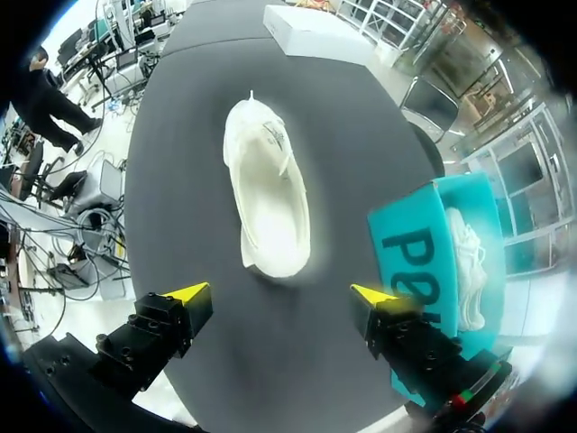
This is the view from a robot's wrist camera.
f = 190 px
How far is the shoebox near (424, 244) from me, looking through this camera? I need it in cm. Digits only.
19.1
distance camera point (341, 70)
I need it in cm. Digits only.
42.2
Estimate the distance from the camera to point (226, 273). I need it in cm. Digits only.
26.2
How far is point (187, 152) from where the picture was taken? I need it in cm. Digits only.
29.6
Calculate the distance from point (187, 152) to the shoebox near (424, 244). I need it in cm. Digits only.
39.6
